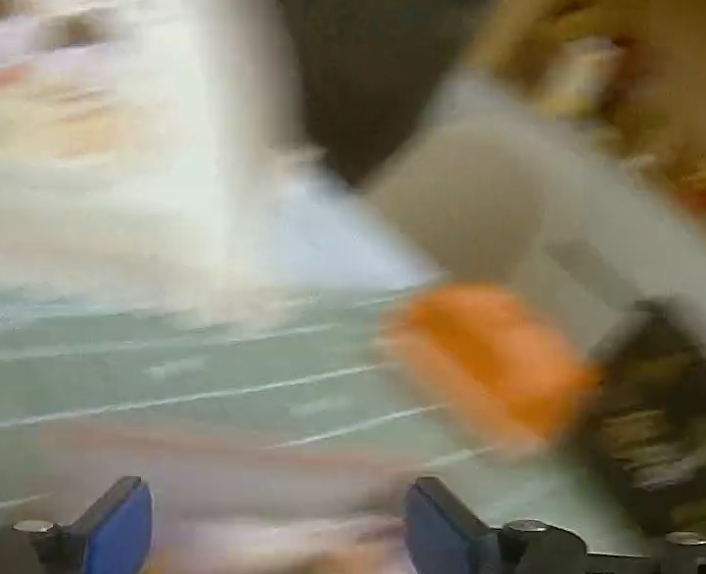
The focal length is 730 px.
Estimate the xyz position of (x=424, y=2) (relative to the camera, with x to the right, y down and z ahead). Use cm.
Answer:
(18.0, -67.4, 164.6)

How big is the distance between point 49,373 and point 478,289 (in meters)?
0.354

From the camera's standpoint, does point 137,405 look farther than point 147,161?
No

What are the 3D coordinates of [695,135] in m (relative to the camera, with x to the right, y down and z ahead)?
(0.755, -0.333, 1.458)

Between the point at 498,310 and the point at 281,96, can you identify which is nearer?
the point at 498,310

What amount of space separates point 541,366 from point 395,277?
0.251 metres

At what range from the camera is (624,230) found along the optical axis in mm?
1339

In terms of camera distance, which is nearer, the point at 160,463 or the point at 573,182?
the point at 160,463

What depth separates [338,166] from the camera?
1809 millimetres

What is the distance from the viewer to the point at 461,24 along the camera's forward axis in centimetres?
158.3

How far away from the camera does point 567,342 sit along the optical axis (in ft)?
4.588

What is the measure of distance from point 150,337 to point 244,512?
0.172 m

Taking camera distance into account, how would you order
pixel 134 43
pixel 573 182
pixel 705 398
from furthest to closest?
1. pixel 573 182
2. pixel 705 398
3. pixel 134 43

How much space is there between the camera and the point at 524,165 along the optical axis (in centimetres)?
139.8

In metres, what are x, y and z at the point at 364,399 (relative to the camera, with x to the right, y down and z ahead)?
(0.009, 0.082, 0.537)

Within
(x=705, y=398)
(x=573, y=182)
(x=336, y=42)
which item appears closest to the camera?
(x=705, y=398)

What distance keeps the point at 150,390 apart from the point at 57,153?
16.8 cm

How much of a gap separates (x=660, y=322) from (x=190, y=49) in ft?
1.441

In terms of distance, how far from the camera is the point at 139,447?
29.1cm

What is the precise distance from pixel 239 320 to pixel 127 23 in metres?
0.231

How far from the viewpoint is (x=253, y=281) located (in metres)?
0.547

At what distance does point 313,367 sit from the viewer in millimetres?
536

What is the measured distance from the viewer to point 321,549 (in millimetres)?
336
